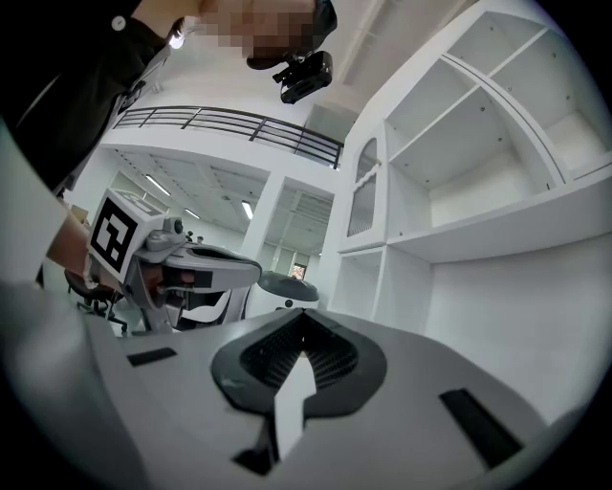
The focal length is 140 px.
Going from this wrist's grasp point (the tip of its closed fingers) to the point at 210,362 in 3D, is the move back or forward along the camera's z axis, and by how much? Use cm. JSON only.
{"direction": "back", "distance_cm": 6.6}

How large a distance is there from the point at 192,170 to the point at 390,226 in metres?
3.612

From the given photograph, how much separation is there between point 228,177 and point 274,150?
134.7 centimetres

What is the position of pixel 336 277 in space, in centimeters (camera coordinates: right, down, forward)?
(12.9, 16.3, 62.4)

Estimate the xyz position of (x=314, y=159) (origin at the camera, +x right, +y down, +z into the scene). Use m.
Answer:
(0.124, -1.415, 2.328)

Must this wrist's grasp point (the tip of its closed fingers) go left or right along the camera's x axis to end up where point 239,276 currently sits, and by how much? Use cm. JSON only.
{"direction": "left", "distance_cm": 6.5}

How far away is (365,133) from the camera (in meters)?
1.348

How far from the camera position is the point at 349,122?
2764 mm

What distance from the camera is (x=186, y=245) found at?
0.151 meters

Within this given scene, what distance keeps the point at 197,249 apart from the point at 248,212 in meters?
3.524

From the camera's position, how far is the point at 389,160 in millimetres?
451

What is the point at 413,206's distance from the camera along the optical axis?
1.456 ft

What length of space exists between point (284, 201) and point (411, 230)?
2.597 metres

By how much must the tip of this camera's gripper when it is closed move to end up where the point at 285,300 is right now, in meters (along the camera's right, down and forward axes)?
(-0.135, 0.341, 0.802)

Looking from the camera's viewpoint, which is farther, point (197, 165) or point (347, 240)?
point (197, 165)

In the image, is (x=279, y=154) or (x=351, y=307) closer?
(x=351, y=307)

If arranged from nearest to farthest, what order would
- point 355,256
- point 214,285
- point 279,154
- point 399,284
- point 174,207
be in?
point 214,285 < point 399,284 < point 355,256 < point 279,154 < point 174,207

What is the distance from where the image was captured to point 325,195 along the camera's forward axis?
2.123m

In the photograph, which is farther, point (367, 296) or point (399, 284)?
point (367, 296)

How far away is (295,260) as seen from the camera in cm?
580.5

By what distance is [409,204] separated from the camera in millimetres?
440

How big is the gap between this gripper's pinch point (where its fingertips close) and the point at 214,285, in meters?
0.088

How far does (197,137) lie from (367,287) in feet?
9.700

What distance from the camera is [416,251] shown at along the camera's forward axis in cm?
36.2

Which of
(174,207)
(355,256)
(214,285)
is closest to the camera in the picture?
(214,285)

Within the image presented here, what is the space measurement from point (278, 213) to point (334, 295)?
3.035 m

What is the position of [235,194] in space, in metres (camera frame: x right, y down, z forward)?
(-1.643, -1.052, 3.055)
